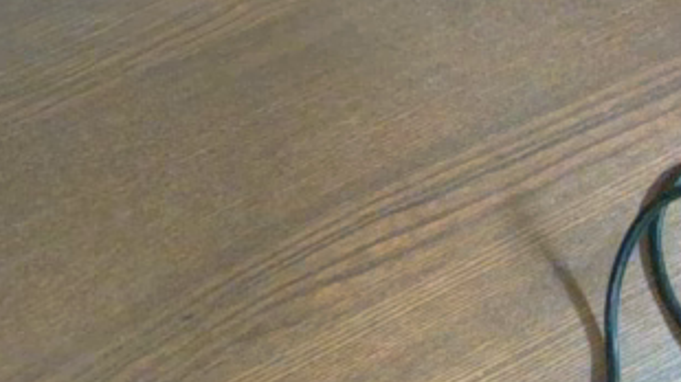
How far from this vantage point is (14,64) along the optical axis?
405 mm

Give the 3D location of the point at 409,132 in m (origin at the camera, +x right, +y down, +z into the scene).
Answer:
(0.037, -0.033, 0.409)

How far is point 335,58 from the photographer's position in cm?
42.3

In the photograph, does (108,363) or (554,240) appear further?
(554,240)

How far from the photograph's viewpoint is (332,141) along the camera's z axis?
1.324ft

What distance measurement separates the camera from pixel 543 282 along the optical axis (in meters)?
0.385

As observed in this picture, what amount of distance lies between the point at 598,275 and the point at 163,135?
0.243 meters

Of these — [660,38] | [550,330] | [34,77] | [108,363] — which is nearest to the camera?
[108,363]

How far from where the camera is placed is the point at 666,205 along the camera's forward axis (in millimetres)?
406

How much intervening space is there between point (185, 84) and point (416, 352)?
196 mm

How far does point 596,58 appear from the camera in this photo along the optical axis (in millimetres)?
437

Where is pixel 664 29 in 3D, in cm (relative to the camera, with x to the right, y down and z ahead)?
(18.8, -9.6, 44.7)

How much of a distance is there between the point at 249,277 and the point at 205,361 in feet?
0.157

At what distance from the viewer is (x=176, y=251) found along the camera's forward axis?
0.373 m

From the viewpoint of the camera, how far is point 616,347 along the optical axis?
37.4cm

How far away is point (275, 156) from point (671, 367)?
22.3 centimetres

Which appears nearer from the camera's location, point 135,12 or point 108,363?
point 108,363

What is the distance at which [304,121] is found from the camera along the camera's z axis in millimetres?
407

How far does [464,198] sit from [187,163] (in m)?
0.152

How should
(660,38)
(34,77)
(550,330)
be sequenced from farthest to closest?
(660,38)
(34,77)
(550,330)

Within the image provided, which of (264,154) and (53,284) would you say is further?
(264,154)

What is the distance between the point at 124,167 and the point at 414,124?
0.165 metres

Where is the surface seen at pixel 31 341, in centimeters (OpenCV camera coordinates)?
(-15.8, 7.7, 34.9)
